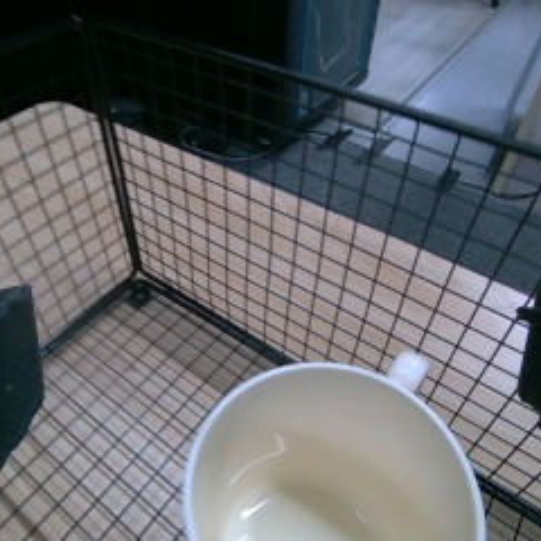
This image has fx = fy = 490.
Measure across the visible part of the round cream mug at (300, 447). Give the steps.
Physical span ~ 7.9 cm
Edge pixels: (192, 447), (460, 447)
Span in pixels = 460 - 192 = 268 px
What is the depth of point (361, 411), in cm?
17.3
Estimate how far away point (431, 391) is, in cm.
26.0
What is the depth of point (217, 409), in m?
0.153
